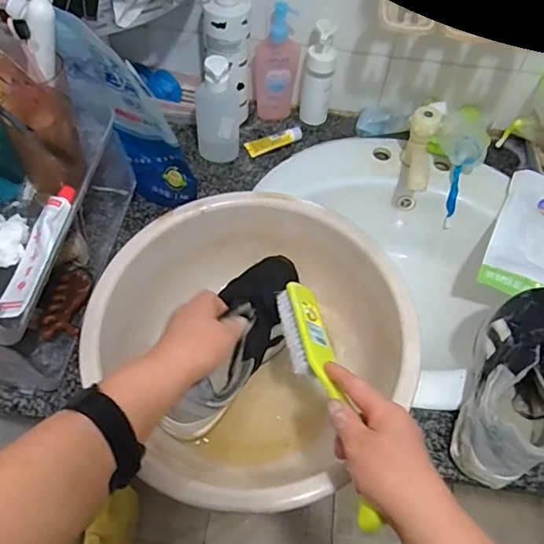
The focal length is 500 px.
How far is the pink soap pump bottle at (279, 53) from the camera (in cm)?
79.4
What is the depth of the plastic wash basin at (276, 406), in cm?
54.6
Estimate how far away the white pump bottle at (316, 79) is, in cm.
78.6
